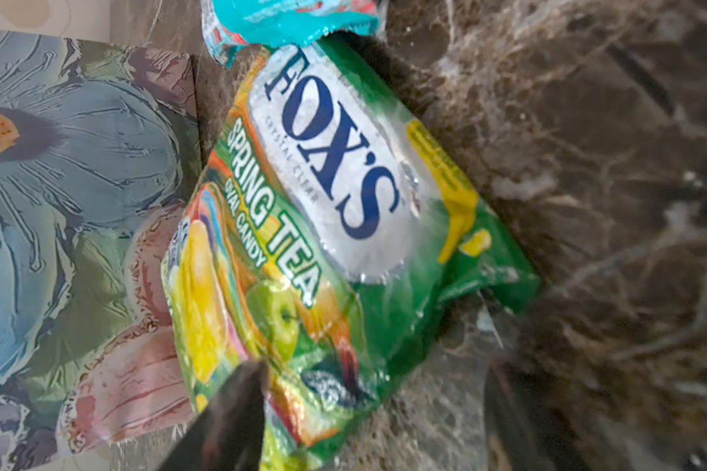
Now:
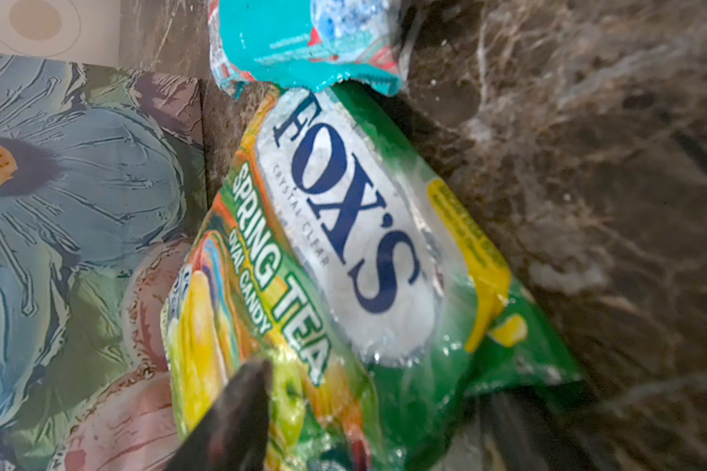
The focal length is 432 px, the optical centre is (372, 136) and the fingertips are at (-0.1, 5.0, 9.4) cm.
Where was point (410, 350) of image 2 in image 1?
[391, 268]
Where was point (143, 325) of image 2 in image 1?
[145, 283]
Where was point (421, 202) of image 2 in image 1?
[400, 139]
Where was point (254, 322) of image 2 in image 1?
[251, 258]
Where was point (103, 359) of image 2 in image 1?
[108, 313]
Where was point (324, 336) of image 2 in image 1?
[314, 263]
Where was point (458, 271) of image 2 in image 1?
[432, 196]
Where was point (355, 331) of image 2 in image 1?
[342, 256]
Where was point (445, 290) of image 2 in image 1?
[421, 213]
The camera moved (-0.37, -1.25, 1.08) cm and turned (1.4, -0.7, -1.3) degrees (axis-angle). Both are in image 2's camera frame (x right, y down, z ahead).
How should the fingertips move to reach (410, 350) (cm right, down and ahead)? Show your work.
Match in image 1: (391, 268)
Lens distortion: small
Corrected for the turn = (391, 268) rotated by (-1.4, 0.7, 1.3) degrees = (393, 280)
Disparity in y = 280 - 350 = -70 px
Pixels from centre = 280 - 136 = 144 px
Depth = (focal length × move down - pixels from centre × move ahead) / disparity = (432 × (-1.25) - 144 × 1.08) / (-70) = (-540 - 155.52) / (-70) = -695.52 / (-70) = 9.9 cm
Right of the camera ≈ 0.9 cm
Down from the camera ≈ 4.6 cm
Offset = (right, down, depth) - fingertips = (0.9, 4.6, 9.9) - (-0.1, 5.0, 9.4) = (1.0, -0.4, 0.5) cm
Would the fingertips close on that exact spot? maybe
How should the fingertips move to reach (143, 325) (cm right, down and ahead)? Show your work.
Match in image 1: (145, 283)
Lens distortion: small
Corrected for the turn = (145, 283) rotated by (-1.4, 0.7, 1.3) degrees = (146, 289)
Disparity in y = 289 - 325 = -36 px
Pixels from centre = 289 - 136 = 153 px
Depth = (focal length × move down - pixels from centre × move ahead) / disparity = (432 × (-1.25) - 153 × 1.08) / (-36) = (-540 - 165.24) / (-36) = -705.24 / (-36) = 19.6 cm
Right of the camera ≈ -10.4 cm
Down from the camera ≈ 8.0 cm
Offset = (right, down, depth) - fingertips = (-10.4, 8.0, 19.6) - (-0.1, 5.0, 9.4) = (-10.3, 3.0, 10.2) cm
Would the fingertips close on that exact spot? no
